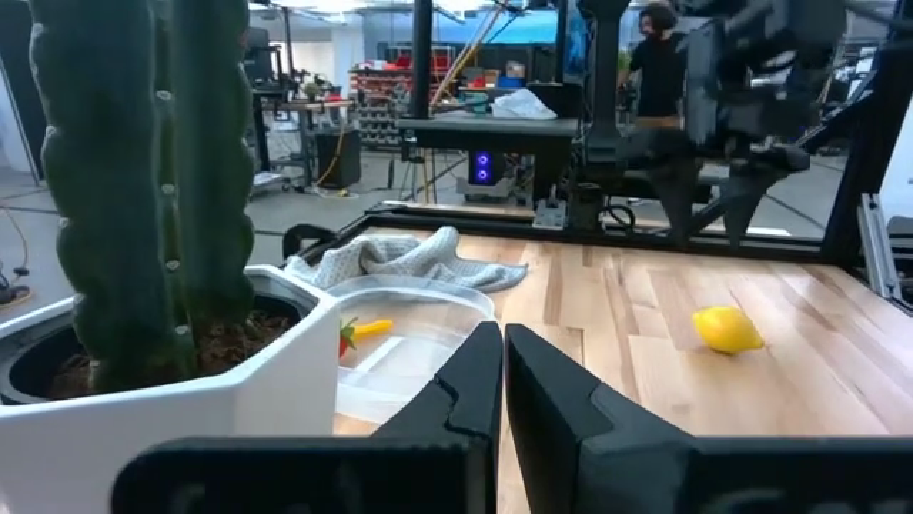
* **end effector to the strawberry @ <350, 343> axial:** 12.3 in.
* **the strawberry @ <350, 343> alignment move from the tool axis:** 4.8 in to the left, 7.1 in down.
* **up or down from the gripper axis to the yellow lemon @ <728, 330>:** Down.
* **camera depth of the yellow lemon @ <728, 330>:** 18.2 in.
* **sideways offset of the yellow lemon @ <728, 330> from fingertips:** 10.1 in to the right.
